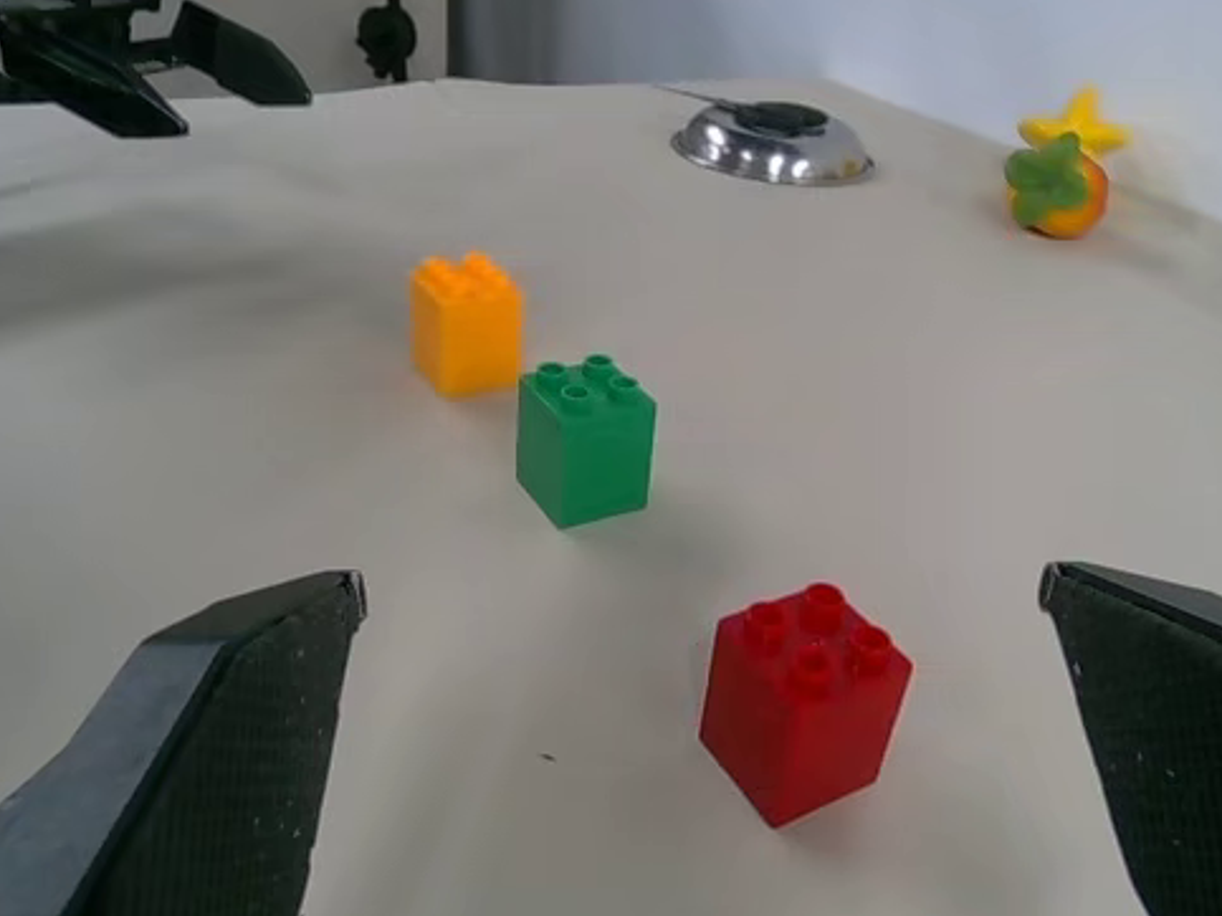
Query: Would the centre of the photo get closer to the red cube at (810, 681) if the red cube at (810, 681) were nudged slightly rightward?
Result: no
Query: From the viewpoint of someone looking out from the camera, is the red cube at (810, 681) on their left or right?
Result: right
Query: Using a heat-style depth colormap where near is light and far is dark, would the orange-yellow cube at (466, 307) or the red cube at (810, 681) be the lighter patch? Answer the red cube at (810, 681) or the orange-yellow cube at (466, 307).
Result: the red cube
